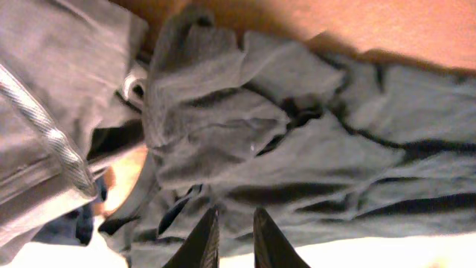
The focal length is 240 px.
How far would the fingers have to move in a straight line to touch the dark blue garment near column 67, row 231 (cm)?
about 18.8 centimeters
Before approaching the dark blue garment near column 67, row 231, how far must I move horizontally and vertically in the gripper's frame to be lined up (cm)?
14.6 centimeters left and 9.1 centimeters down
